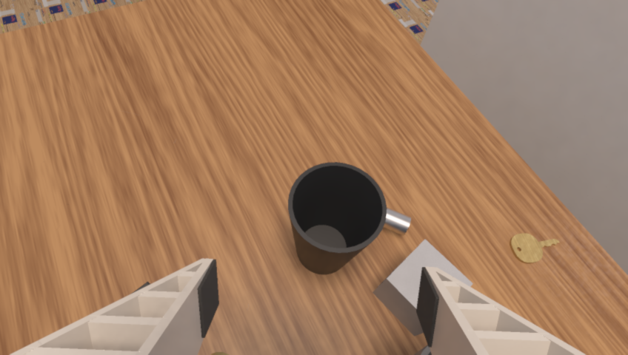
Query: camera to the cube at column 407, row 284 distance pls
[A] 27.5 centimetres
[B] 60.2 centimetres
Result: [A] 27.5 centimetres
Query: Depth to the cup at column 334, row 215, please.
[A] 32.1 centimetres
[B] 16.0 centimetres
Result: [A] 32.1 centimetres
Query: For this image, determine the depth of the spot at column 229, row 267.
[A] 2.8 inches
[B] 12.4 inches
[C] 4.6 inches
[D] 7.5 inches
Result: [B] 12.4 inches
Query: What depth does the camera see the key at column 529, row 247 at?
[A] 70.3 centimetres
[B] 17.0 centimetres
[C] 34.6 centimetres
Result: [C] 34.6 centimetres
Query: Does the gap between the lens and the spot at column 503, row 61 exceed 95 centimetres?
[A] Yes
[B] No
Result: [B] No
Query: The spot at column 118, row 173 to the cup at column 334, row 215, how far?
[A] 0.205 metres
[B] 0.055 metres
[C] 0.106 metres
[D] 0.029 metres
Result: [A] 0.205 metres
